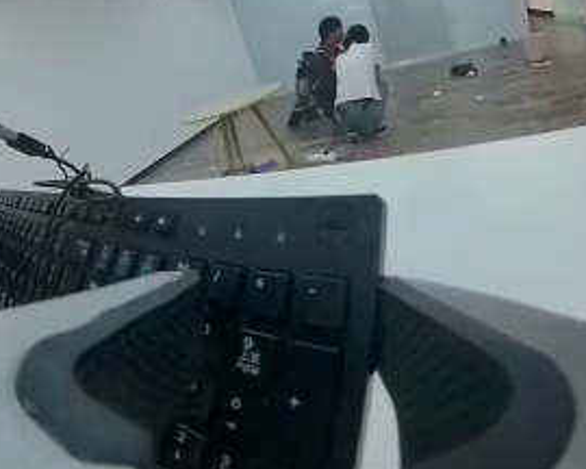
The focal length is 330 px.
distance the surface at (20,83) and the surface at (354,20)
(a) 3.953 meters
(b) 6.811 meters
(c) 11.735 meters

a

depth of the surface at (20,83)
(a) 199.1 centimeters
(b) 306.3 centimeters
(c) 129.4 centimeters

a

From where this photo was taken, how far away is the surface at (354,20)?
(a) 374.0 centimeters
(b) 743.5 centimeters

a

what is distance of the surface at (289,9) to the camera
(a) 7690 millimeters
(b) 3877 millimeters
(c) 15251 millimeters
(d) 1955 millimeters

b

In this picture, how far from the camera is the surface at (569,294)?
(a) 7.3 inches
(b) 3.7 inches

a

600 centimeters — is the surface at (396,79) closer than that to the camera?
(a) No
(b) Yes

b

